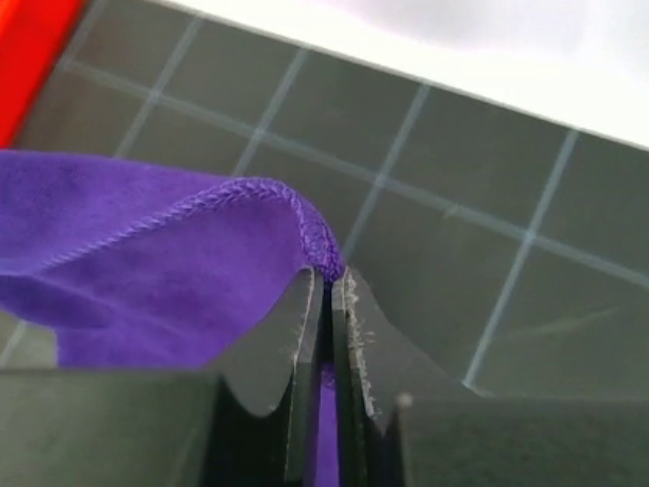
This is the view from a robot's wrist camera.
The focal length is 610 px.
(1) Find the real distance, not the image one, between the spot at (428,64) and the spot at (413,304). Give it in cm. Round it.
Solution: 18
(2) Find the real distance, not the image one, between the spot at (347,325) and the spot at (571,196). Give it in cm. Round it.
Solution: 33
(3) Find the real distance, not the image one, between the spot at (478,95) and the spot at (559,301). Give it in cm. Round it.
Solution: 16
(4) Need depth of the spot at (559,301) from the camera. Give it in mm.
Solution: 381
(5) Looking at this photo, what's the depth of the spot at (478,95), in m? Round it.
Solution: 0.43
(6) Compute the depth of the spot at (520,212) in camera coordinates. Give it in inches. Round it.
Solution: 16
